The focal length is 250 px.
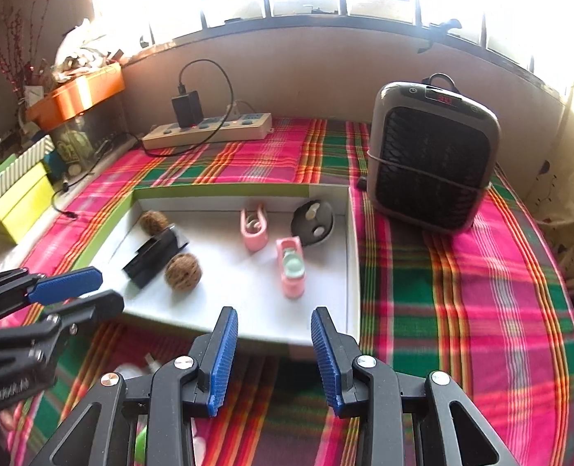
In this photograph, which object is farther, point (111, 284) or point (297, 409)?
point (111, 284)

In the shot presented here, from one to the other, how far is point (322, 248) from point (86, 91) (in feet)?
1.799

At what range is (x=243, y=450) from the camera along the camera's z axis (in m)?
0.107

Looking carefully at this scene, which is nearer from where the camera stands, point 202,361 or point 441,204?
point 202,361

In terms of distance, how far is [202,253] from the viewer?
22.2 cm

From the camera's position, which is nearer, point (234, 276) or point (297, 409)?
point (297, 409)

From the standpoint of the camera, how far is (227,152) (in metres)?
0.377

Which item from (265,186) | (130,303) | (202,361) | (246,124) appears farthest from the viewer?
(246,124)

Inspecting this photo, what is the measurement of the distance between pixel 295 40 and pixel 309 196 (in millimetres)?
354

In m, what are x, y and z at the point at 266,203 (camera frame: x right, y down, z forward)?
(-0.020, -0.029, 0.246)

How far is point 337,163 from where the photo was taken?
33.1 centimetres

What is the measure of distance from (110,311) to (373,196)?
0.234 m

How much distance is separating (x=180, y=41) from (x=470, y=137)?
0.556 m

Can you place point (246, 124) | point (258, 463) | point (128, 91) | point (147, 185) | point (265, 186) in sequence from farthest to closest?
point (128, 91)
point (246, 124)
point (147, 185)
point (265, 186)
point (258, 463)

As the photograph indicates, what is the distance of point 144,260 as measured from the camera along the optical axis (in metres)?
0.191

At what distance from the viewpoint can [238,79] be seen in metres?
0.442

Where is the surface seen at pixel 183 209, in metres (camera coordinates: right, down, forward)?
(-0.115, -0.028, 0.265)

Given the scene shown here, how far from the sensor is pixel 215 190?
0.244 m

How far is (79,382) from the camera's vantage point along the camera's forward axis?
0.126 metres

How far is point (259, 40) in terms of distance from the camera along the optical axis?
15.00 inches

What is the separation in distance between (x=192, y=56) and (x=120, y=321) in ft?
1.704

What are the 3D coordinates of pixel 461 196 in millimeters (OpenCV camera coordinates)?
(151, -34, 178)

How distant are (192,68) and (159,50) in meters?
0.106
